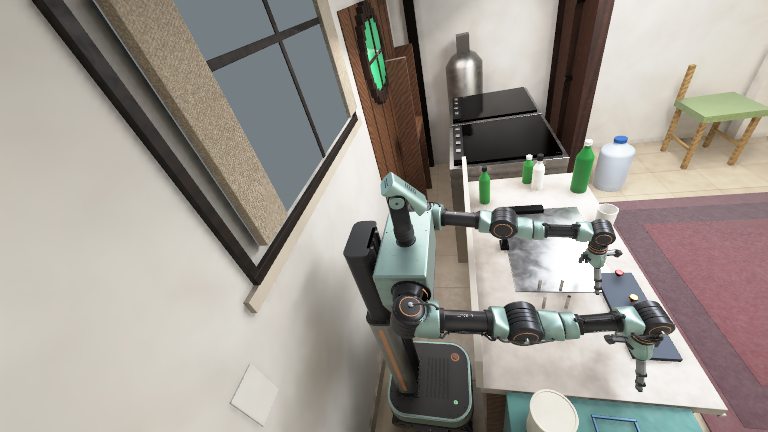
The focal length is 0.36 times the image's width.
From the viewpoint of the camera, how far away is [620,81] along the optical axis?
2.979 metres

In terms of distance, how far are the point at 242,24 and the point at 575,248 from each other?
1.533m

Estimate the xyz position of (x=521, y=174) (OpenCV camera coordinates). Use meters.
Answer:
(0.901, -0.272, 1.926)

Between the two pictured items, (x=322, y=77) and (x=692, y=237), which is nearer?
(x=322, y=77)

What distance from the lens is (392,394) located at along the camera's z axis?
5.360ft

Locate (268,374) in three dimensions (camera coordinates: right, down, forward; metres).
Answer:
(-0.351, 0.482, 0.894)

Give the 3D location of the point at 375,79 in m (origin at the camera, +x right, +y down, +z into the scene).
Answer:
(-0.061, -0.977, 2.103)

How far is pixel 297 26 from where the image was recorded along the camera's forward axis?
3.601ft

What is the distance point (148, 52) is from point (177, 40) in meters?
0.083

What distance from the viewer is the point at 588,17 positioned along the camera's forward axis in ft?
7.542

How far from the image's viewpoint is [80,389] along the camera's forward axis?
467 mm

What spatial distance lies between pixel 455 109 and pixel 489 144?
748 mm

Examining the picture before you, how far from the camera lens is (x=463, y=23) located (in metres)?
2.889

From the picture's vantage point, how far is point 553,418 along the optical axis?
77.7 centimetres

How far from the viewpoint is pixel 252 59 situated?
0.851 meters

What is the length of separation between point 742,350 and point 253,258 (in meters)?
2.558

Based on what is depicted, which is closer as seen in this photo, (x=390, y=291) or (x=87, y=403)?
(x=87, y=403)

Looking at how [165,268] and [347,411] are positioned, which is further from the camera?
[347,411]

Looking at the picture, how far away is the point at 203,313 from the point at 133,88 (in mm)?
496

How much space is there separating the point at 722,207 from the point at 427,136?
2704 mm

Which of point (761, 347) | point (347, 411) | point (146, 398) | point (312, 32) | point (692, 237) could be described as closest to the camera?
point (146, 398)

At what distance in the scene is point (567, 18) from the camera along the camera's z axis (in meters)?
2.615

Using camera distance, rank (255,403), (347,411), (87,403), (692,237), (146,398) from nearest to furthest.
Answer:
(87,403)
(146,398)
(255,403)
(347,411)
(692,237)
